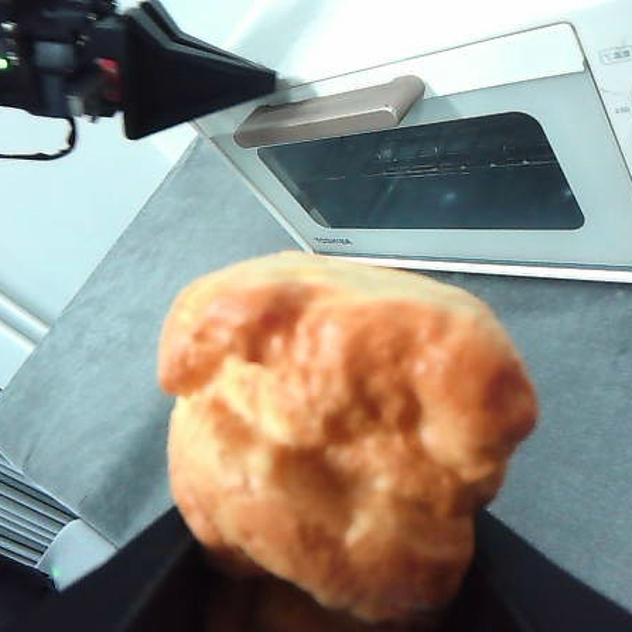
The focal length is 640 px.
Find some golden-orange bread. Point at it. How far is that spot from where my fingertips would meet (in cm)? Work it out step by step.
Where the fingertips would meet: at (327, 490), depth ≈ 12.3 cm
Golden-orange bread: at (357, 403), depth ≈ 7.6 cm
Ahead = object depth - fingertip depth = 7.6 - 12.3 = -4.7 cm
Right of the fingertips ≈ 0.3 cm
Down from the fingertips ≈ -2.2 cm
Distance = √(ahead² + right² + down²) = √((-4.7)² + 0.3² + (-2.2)²) = 5.2 cm
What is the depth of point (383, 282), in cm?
9.0
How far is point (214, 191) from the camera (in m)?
0.830
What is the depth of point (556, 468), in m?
0.359
